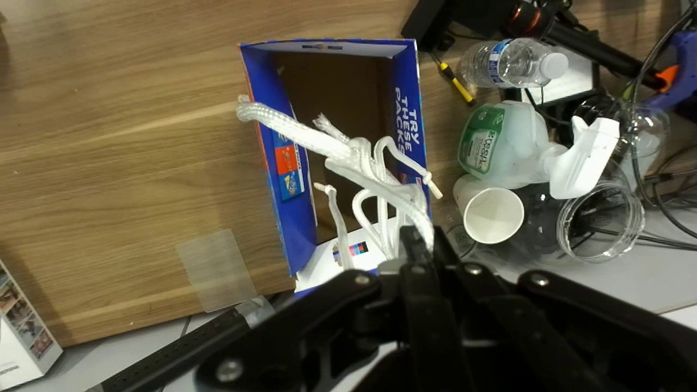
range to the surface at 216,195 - 63.0 cm
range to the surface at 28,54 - 53.6 cm
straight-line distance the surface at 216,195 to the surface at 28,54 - 30.5 cm
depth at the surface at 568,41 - 58.3 cm
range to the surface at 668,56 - 59.9 cm
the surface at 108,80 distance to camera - 56.0 cm
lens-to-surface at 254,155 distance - 62.1 cm
